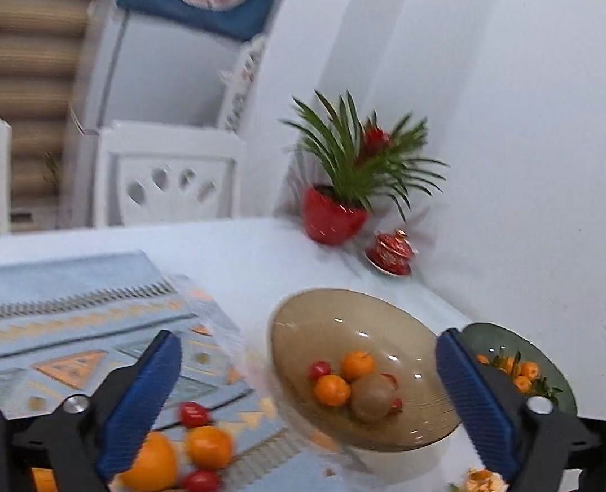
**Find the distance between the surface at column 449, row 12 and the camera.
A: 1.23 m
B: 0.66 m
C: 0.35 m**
B

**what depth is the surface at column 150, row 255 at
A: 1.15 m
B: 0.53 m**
B

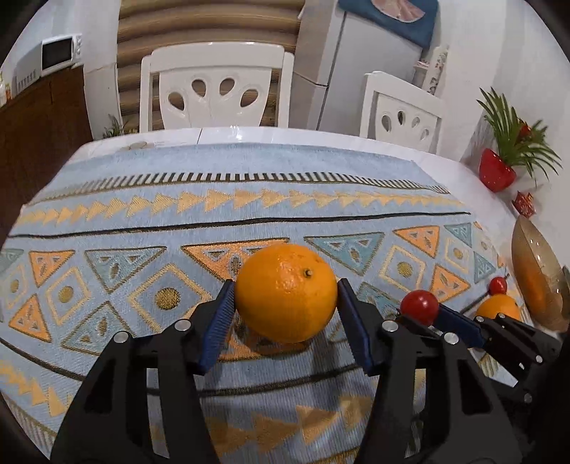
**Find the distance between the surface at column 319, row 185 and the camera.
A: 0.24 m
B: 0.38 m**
A

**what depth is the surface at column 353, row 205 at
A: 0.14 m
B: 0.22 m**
B

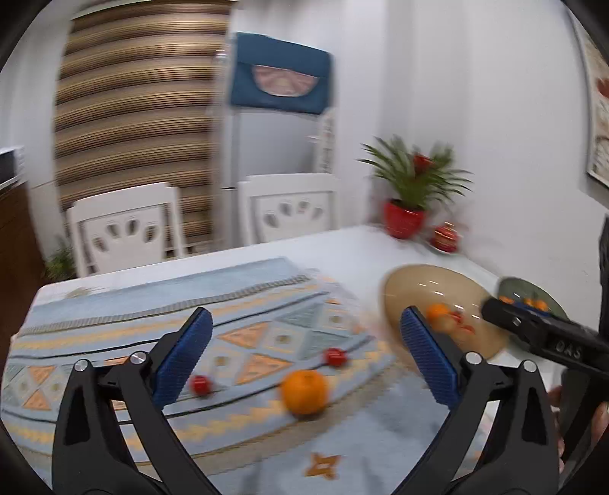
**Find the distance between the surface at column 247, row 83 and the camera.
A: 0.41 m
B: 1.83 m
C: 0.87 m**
C

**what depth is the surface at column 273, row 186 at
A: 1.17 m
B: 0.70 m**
B

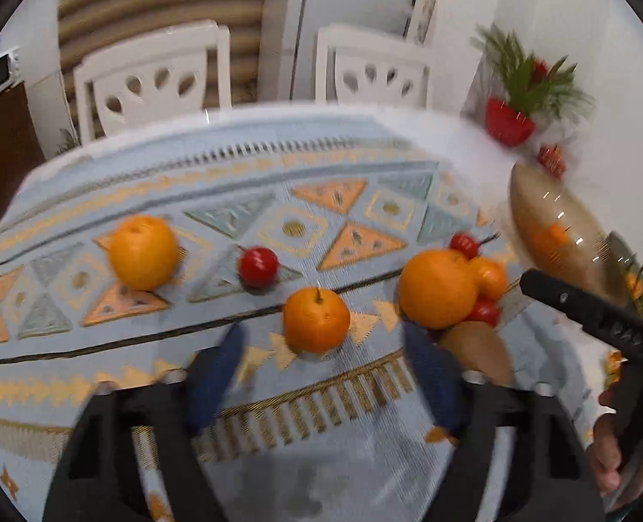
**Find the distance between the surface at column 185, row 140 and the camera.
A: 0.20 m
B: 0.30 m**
B

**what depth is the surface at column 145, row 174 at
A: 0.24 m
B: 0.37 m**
A

